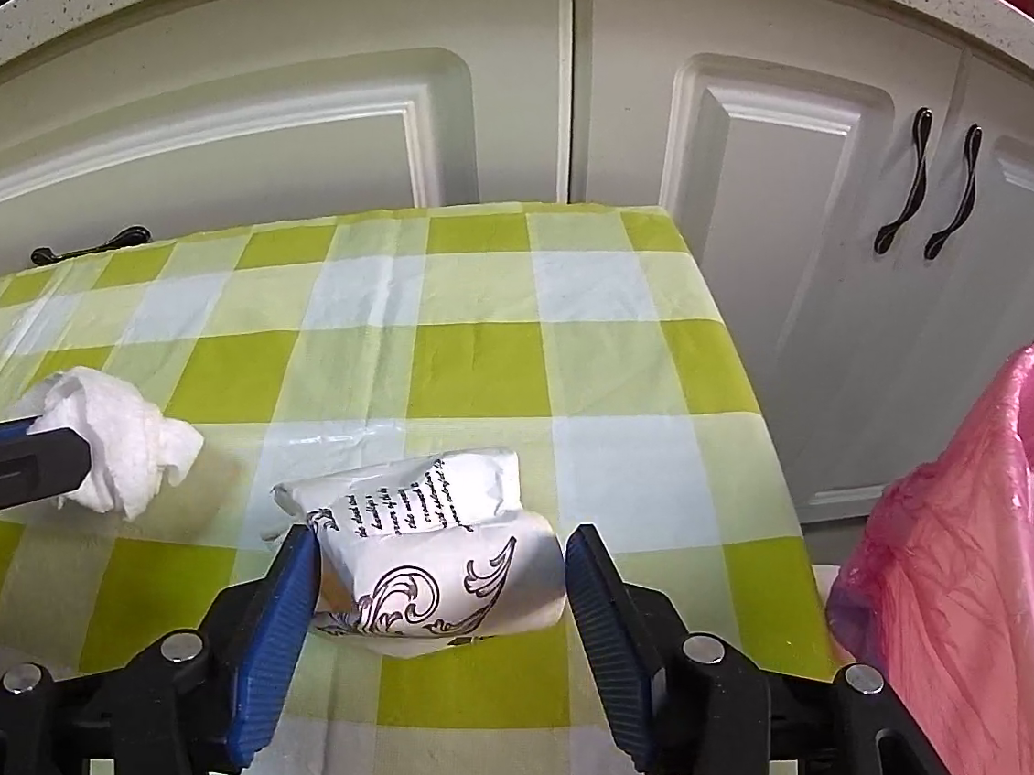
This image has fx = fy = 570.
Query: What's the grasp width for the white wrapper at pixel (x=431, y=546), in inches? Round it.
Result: about 2 inches
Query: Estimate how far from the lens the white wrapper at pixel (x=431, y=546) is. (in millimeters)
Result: about 114 millimeters
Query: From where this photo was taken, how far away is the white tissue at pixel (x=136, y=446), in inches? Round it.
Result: about 6 inches
